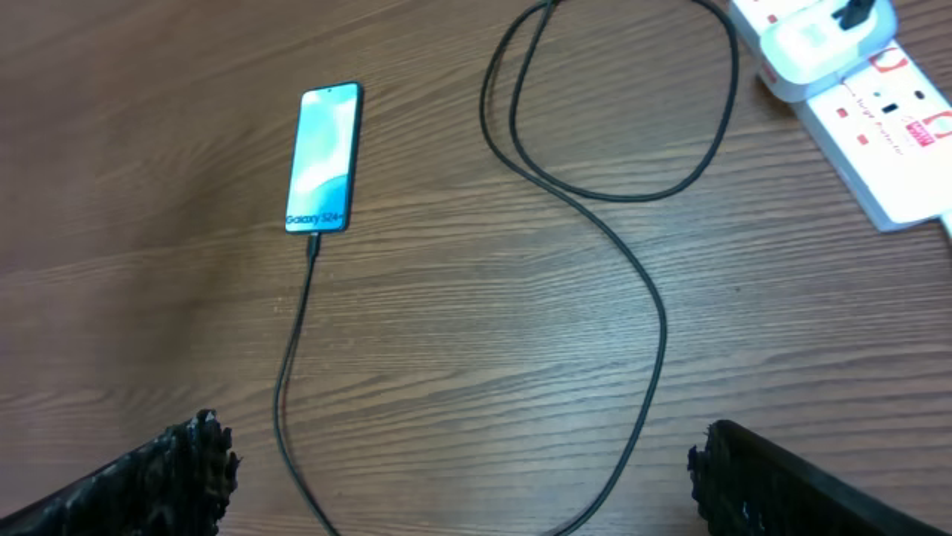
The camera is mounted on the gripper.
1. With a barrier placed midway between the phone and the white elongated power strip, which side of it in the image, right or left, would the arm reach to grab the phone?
left
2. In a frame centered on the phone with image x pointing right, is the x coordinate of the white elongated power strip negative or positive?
positive
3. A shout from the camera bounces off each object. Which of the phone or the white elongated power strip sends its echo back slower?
the phone
